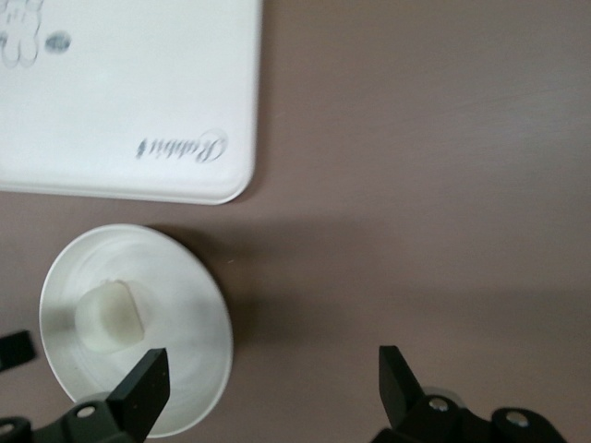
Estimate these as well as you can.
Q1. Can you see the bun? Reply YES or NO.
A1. YES

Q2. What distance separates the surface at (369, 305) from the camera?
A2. 28.8 cm

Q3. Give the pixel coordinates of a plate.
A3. (186, 305)

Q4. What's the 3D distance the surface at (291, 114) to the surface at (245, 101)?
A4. 3.9 cm

